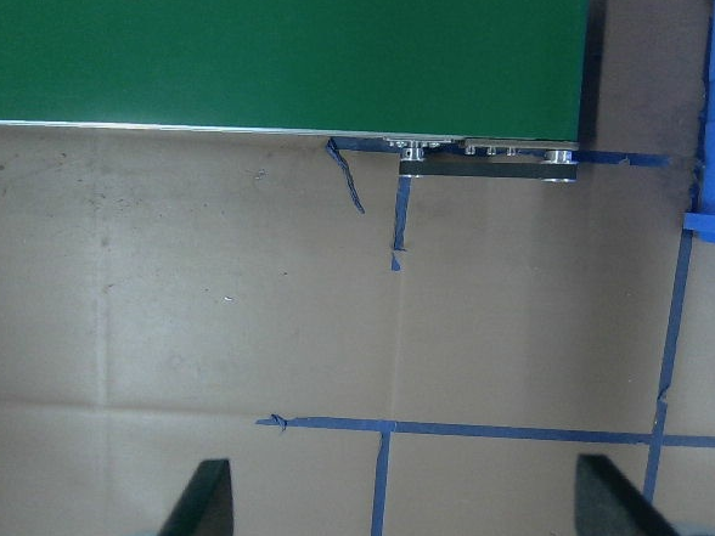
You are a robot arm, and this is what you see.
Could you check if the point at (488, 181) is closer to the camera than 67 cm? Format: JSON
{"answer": true}
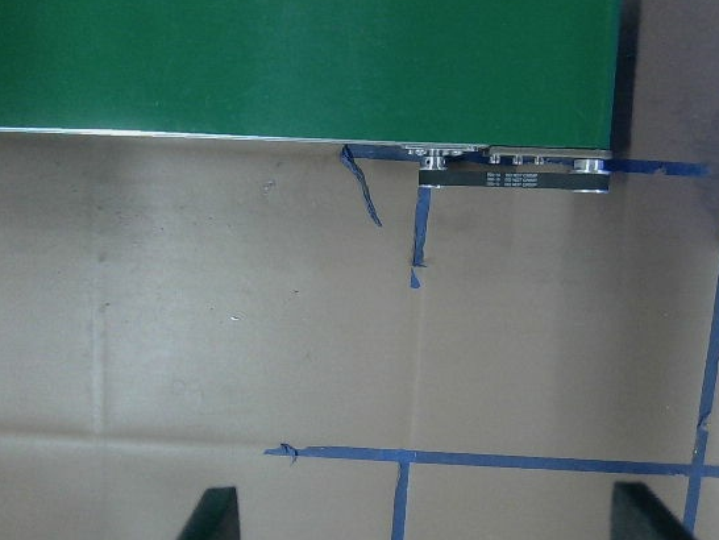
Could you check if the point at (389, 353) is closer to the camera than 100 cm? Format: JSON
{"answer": true}
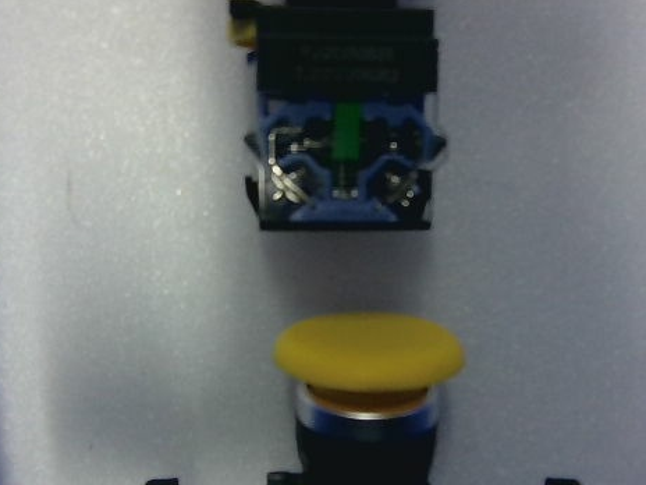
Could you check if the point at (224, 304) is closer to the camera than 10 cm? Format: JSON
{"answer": false}
